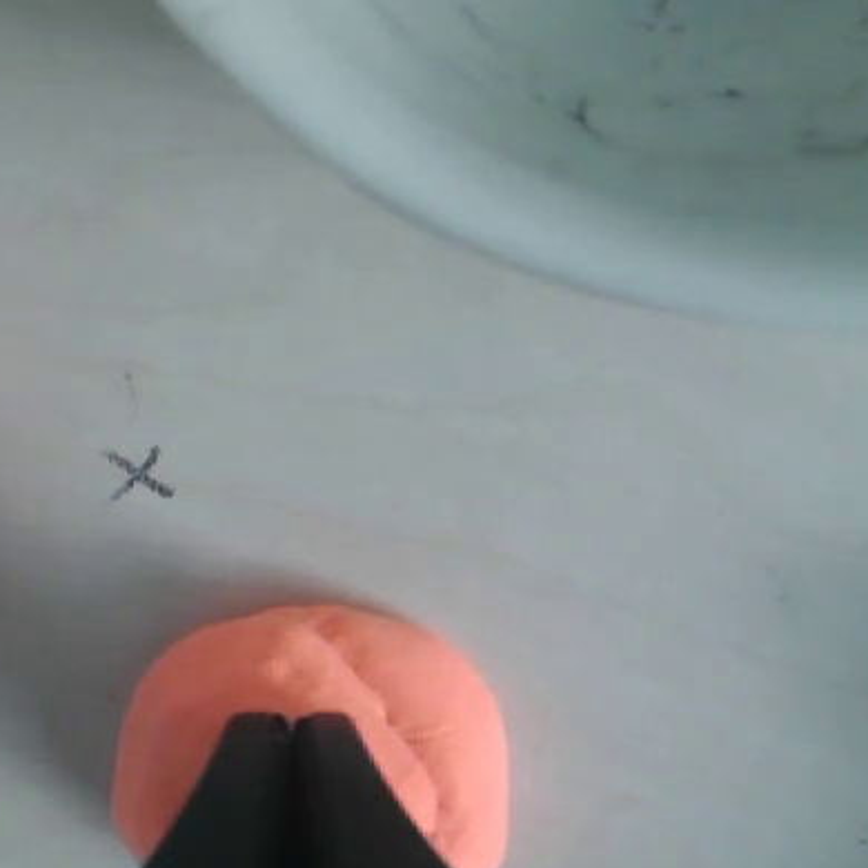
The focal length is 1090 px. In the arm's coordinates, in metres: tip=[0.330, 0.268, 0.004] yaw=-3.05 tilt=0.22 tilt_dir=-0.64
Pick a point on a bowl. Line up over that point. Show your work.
Bowl: at (771, 161)
Going straight down, the gripper lands at: (318, 718)
Gap right in the picture ≈ 0.043 m
Gap up in the picture ≈ 0.068 m
Picture right, in the arm's axes = (cos(yaw), sin(yaw)) = (cos(-3.05), sin(-3.05)) = (-0.996, -0.091)
Picture up, in the arm's axes = (-sin(yaw), cos(yaw)) = (0.091, -0.996)
Move = gap right × picture right + gap up × picture up = 0.043 × (-0.996, -0.091) + 0.068 × (0.091, -0.996) = (-0.037, -0.072) m
New position = tip + move = (0.330, 0.268) + (-0.037, -0.072) = (0.293, 0.196) m
Length of the move = √((-0.037)² + (-0.072)²) = 0.081 m
Lined up before the move (within 0.02 m)? 0.081 ≥ 0.02, so no
